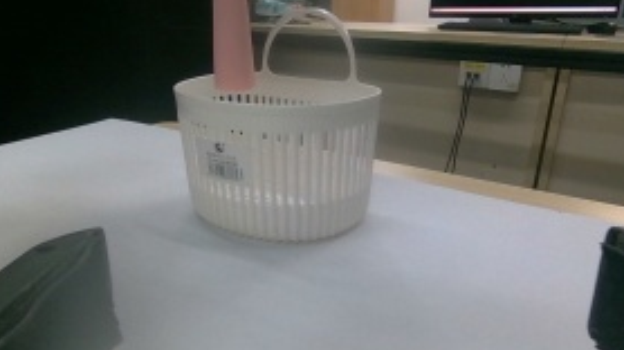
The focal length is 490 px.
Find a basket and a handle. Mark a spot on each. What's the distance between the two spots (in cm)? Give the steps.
Basket: at (279, 137), depth ≈ 31.5 cm
Handle: at (299, 12), depth ≈ 38.9 cm
Offset in the image plane ≈ 11.2 cm
Depth offset = 38.9 - 31.5 = 7.4 cm
Total distance = √(offset in the image plane² + depth offset²) = √(11.2² + 7.4²) = 13.4 cm
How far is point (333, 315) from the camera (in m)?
0.274
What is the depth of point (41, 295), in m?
0.069
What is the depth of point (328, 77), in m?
1.624
